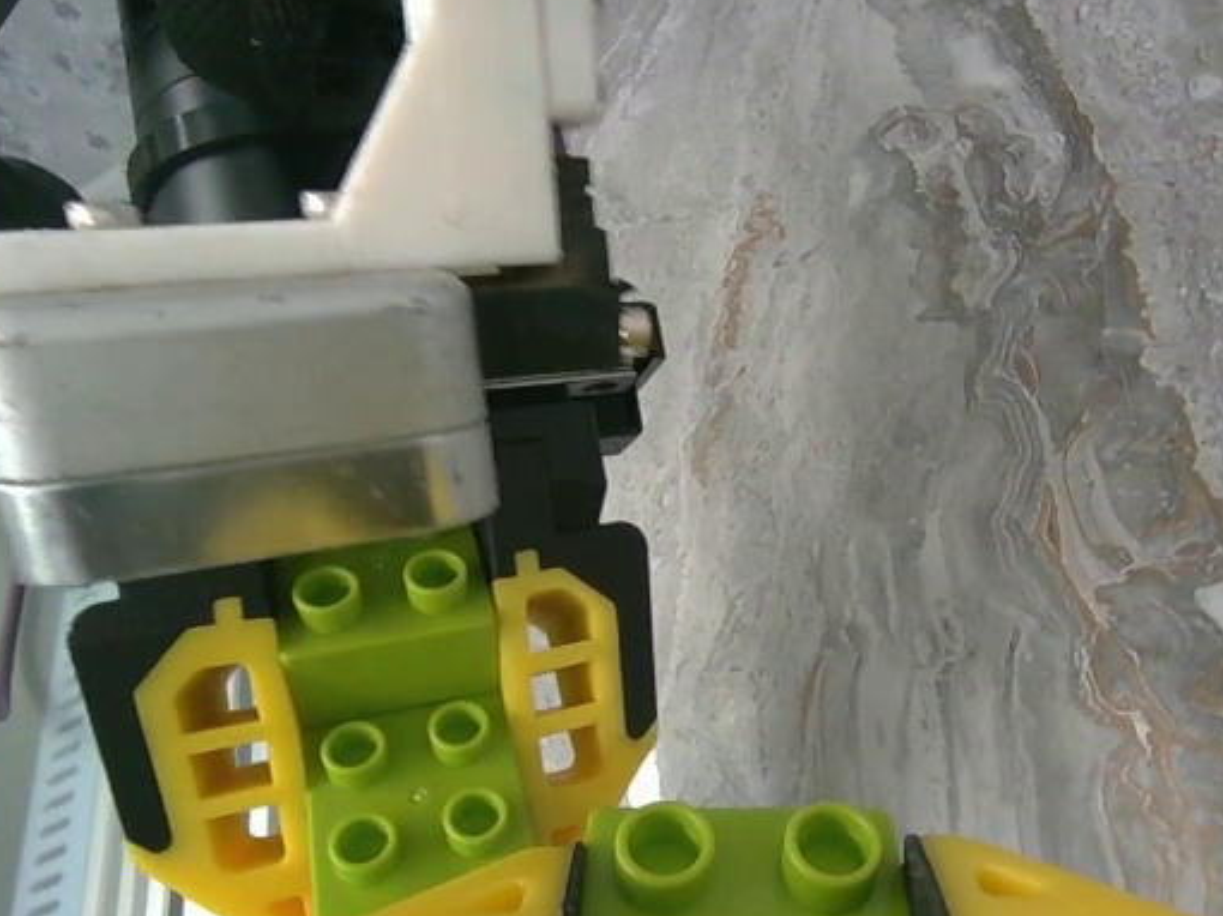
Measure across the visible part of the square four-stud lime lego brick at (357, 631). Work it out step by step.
Actual size: about 3.1 cm
Endpoints: (281, 646), (493, 606)
Apparent size = sqrt((493 - 281)^2 + (646 - 606)^2) = 216 px
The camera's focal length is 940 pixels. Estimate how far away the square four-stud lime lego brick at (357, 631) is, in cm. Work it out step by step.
Depth = focal length * actual size / apparent size = 940 * 3.1 / 216 = 13.5 cm
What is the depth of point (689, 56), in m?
0.417
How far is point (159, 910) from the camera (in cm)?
33.3
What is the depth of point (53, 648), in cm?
42.4
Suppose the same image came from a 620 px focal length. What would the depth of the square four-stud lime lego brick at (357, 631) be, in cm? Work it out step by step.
Depth = focal length * actual size / apparent size = 620 * 3.1 / 216 = 8.9 cm
